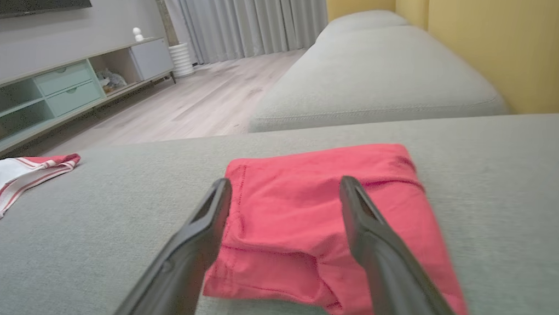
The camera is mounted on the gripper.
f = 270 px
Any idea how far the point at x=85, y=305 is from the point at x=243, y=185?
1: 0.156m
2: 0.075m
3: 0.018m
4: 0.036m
1
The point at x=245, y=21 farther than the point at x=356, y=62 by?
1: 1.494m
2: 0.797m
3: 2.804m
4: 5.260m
3
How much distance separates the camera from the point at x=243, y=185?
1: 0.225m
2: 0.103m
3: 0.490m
1
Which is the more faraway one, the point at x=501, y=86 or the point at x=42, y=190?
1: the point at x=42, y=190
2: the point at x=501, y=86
2
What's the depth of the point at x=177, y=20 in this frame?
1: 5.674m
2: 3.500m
2
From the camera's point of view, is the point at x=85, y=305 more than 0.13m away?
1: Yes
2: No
1
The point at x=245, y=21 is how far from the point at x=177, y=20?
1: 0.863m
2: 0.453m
1
